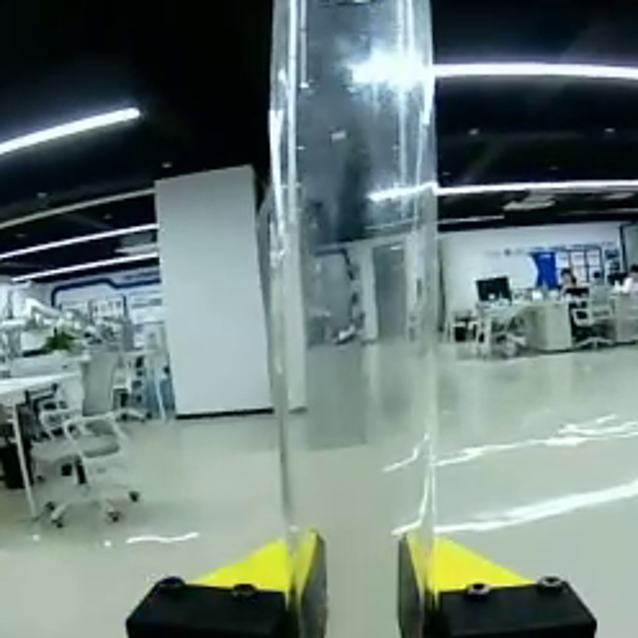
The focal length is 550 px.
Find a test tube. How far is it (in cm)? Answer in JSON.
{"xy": [351, 73], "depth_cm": 7.6}
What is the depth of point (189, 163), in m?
4.58
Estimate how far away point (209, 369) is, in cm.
482.8
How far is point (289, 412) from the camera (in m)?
0.08
